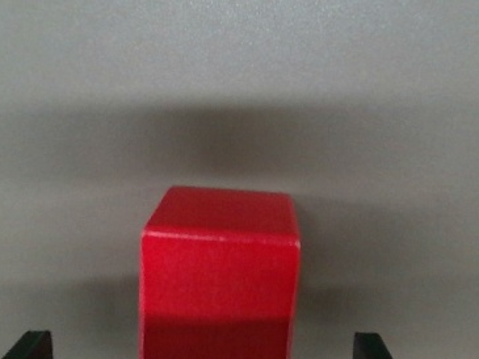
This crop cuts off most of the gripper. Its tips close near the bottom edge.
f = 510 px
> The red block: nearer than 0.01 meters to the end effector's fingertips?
No
